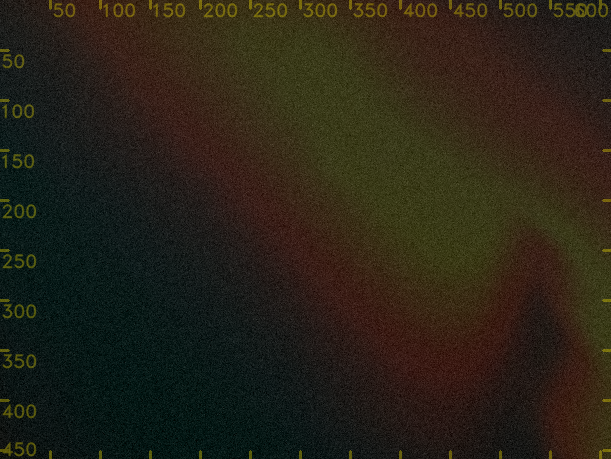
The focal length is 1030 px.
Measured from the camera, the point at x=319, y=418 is 14.1 cm away.
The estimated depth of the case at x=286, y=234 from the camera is 14.3 cm.
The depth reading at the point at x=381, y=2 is 14.9 cm.
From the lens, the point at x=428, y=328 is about 14.2 cm away.
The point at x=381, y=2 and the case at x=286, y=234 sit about 3.7 cm from each other.
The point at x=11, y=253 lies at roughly 14.2 cm from the camera.
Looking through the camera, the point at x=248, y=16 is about 14.7 cm away.
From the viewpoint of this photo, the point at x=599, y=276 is 14.4 cm away.
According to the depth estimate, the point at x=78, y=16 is 14.6 cm from the camera.
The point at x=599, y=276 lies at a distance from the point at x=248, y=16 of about 6.0 cm.
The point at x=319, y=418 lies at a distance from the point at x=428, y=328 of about 1.9 cm.
